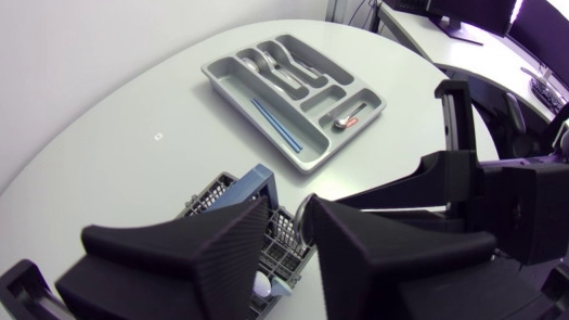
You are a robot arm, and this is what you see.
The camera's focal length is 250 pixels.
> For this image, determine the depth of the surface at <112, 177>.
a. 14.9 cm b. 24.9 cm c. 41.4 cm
c. 41.4 cm
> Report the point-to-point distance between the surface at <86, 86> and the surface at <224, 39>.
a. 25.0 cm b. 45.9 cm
b. 45.9 cm
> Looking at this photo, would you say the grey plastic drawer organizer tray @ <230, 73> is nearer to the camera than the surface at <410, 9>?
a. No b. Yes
b. Yes
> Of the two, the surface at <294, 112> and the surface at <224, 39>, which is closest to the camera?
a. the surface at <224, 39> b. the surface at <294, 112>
b. the surface at <294, 112>
